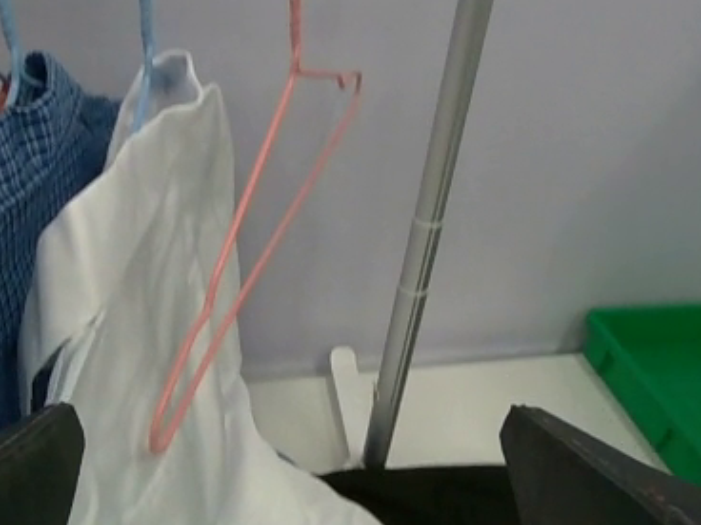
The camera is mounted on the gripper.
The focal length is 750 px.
The distance from the camera to pixel (387, 12) is 65 cm.
Measured from the camera, the farther of pixel (94, 120) and pixel (399, 253) is pixel (399, 253).
The camera sees pixel (642, 99) at a depth of 78 cm.
The extra depth of pixel (385, 506) over pixel (606, 501) is 56 cm.
